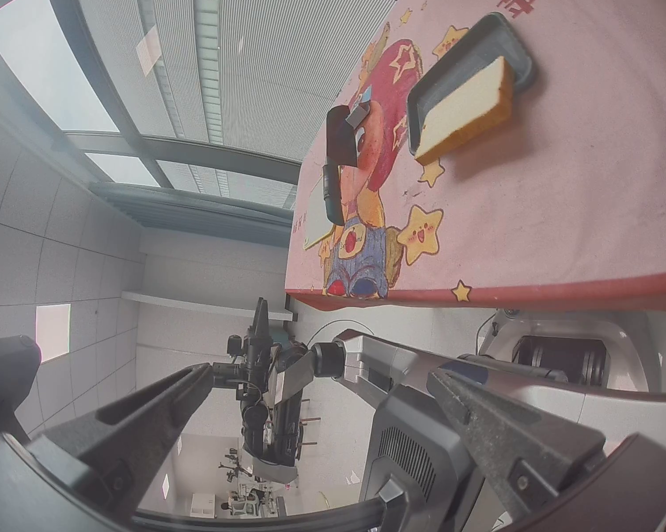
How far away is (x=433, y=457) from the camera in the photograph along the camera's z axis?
17.8 centimetres

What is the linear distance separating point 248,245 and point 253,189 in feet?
5.36

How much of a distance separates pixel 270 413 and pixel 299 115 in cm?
141.8

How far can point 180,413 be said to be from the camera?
64mm

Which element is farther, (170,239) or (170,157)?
(170,239)

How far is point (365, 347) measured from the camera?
18.69 inches

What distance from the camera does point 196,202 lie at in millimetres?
2046

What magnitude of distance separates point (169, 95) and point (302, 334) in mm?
3209

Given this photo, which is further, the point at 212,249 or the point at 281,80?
the point at 212,249

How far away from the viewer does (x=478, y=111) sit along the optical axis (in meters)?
0.12

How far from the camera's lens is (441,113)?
0.576 ft

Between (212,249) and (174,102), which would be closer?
(174,102)

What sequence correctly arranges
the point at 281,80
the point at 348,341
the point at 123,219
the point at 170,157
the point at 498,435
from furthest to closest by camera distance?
the point at 123,219 → the point at 170,157 → the point at 281,80 → the point at 348,341 → the point at 498,435

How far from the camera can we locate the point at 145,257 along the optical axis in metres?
3.14

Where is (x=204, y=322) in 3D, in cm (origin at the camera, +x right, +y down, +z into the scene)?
(-221.4, 99.4, 358.1)

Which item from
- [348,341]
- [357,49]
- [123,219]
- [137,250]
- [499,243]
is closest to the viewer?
[499,243]

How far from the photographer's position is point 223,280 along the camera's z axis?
3.54 meters

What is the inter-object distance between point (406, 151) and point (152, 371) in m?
4.98

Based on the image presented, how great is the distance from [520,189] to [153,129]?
2.06 metres

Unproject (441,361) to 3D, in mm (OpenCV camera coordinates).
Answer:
(151, 133, 288)

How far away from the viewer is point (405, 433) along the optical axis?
224 mm

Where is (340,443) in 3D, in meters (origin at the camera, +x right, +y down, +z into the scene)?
(0.084, 1.653, 1.810)

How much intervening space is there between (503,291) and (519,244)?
0.03m
